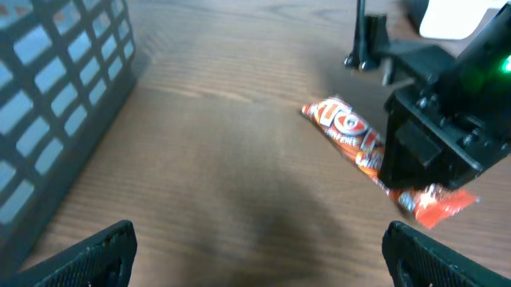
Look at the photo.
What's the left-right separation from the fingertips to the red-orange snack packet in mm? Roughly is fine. Best guess: 143 mm right.
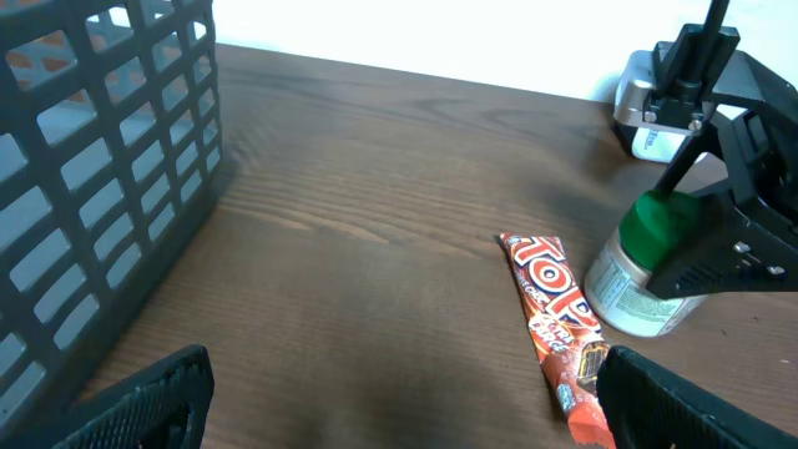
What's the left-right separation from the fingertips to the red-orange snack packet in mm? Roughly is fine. Best guess: 105 mm right.
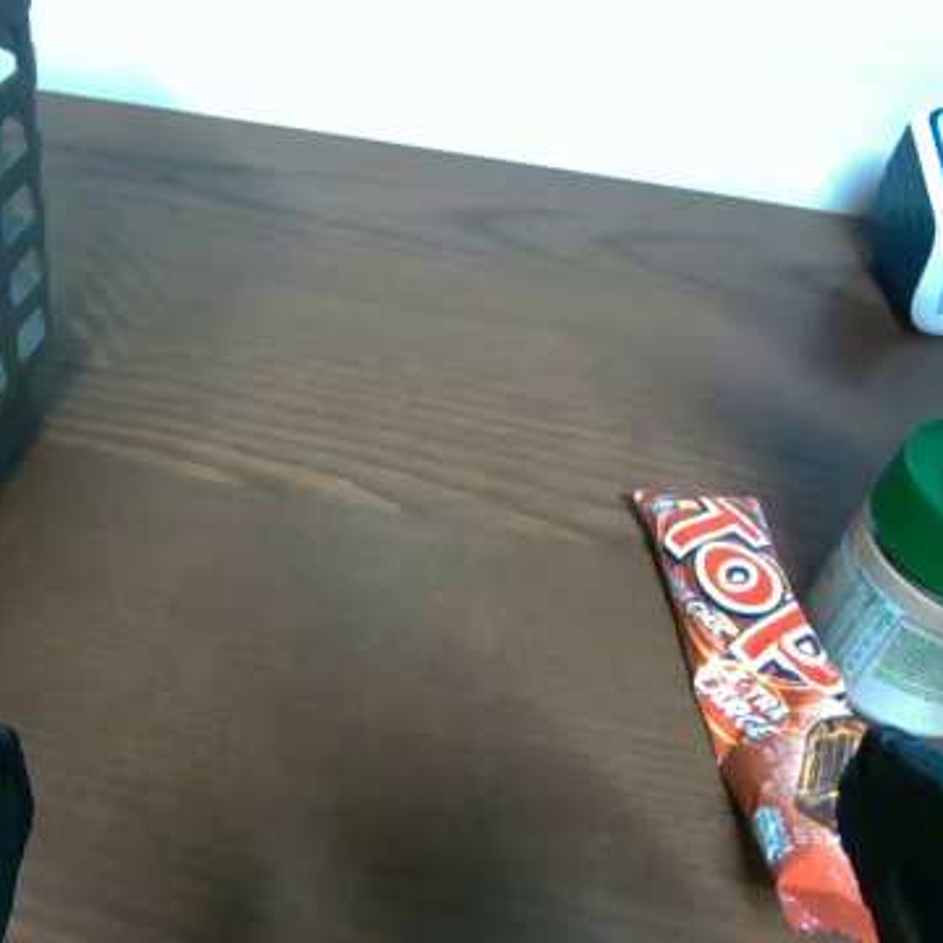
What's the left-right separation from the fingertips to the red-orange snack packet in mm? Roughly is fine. Best guess: 105 mm right.
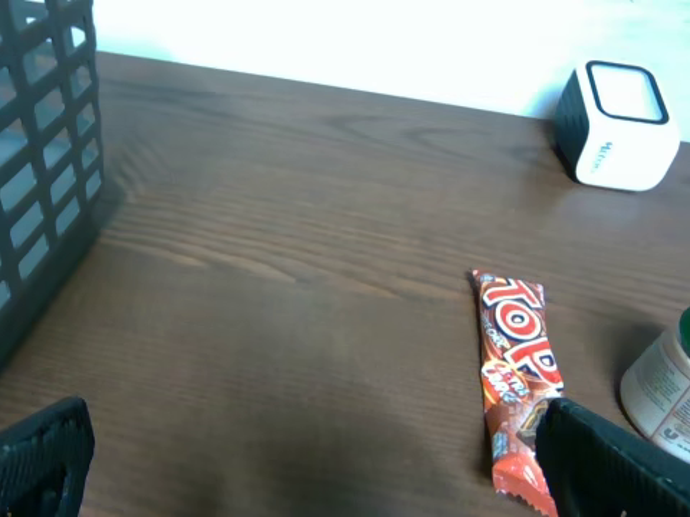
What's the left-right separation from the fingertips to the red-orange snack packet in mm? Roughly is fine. Best guess: 121 mm right.
